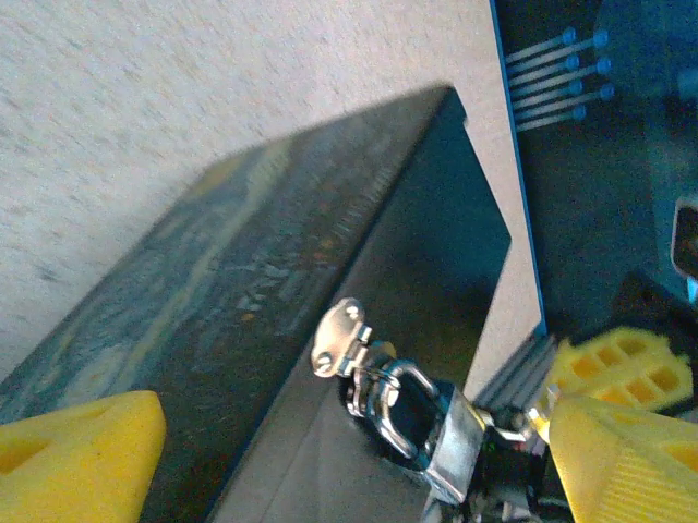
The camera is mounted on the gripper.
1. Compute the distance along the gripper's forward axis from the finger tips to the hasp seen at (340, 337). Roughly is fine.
The axial distance from the jaws to the hasp seen at (340, 337) is 3 cm.
